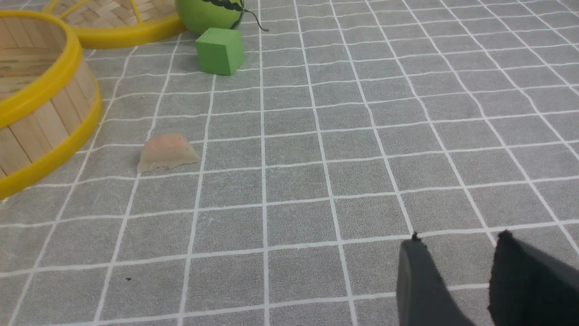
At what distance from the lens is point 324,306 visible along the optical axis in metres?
0.229

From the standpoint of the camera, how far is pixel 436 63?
41.8 cm

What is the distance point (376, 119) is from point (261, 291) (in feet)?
0.609

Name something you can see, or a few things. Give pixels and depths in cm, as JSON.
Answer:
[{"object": "pink dumpling", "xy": [167, 153], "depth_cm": 33.1}, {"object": "grey cloth", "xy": [344, 136], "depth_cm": 34.0}, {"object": "steamer", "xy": [45, 118], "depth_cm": 30.6}]

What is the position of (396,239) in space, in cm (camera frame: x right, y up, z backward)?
(6.3, -4.4, -26.1)

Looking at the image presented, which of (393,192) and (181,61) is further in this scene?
(181,61)

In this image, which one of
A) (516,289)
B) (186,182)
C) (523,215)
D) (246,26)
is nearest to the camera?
(516,289)

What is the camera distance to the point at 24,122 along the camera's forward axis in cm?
29.2

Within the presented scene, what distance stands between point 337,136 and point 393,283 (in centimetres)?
14.0

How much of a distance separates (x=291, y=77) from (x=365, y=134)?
0.113 meters

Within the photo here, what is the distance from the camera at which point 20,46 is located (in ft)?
1.364

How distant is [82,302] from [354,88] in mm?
282

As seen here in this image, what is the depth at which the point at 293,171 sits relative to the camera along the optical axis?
0.311 meters

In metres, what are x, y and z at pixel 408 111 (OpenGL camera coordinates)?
(0.096, 0.052, -0.361)

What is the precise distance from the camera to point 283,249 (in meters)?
0.259

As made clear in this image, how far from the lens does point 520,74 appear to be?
397 mm

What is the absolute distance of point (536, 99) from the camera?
1.199 feet

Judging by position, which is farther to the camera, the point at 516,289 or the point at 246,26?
the point at 246,26
